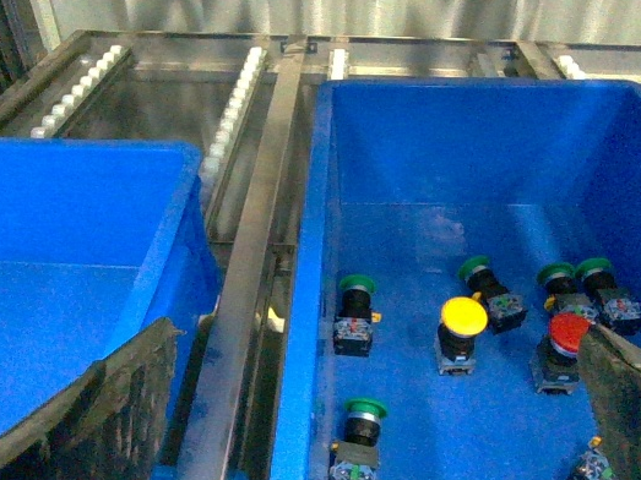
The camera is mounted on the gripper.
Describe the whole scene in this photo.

Two blue bins sit side by side on a metal rack with strips of white rollers. The right bin holds several push-button parts with green, yellow and red caps, while the visible part of the left bin is empty. Two dark, rough-textured gripper fingers reach in from the left and right edges.

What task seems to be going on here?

Probably picking or sorting push-button parts between bins.

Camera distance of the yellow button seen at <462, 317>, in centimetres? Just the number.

41.6

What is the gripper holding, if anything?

Nothing; it looks open and empty.

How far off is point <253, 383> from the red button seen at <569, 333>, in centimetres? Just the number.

26.8

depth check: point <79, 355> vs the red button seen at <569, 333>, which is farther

point <79, 355>

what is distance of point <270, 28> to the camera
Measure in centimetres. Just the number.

99.2

